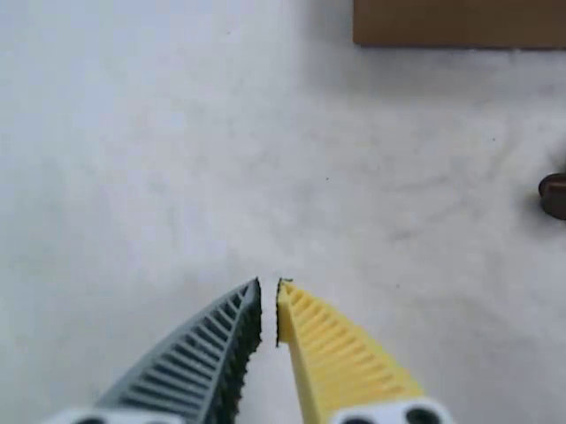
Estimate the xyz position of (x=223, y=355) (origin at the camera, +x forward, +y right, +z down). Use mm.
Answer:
(93, -14, 33)

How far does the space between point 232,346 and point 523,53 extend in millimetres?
183

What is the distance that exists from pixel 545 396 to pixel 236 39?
199 mm

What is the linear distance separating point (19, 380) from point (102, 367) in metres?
0.03

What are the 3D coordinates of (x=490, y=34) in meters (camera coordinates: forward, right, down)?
(0.175, 0.090, -0.078)

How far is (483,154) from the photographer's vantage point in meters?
0.17

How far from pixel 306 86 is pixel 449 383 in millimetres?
138

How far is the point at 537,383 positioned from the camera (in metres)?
0.14

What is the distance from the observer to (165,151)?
183 millimetres

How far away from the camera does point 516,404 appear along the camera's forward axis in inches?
5.43

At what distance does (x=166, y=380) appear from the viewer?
85 millimetres

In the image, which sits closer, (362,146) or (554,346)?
(554,346)

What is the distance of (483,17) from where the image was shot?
166mm

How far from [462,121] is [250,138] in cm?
9.3

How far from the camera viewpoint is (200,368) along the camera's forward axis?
0.09m

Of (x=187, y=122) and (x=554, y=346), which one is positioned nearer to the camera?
(x=554, y=346)

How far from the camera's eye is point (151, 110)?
0.19 meters

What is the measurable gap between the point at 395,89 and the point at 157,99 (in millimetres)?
112

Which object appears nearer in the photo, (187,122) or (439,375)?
(439,375)

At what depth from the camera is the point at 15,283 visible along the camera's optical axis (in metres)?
0.17

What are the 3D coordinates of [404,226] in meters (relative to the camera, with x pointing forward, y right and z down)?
(0.162, 0.049, 0.006)
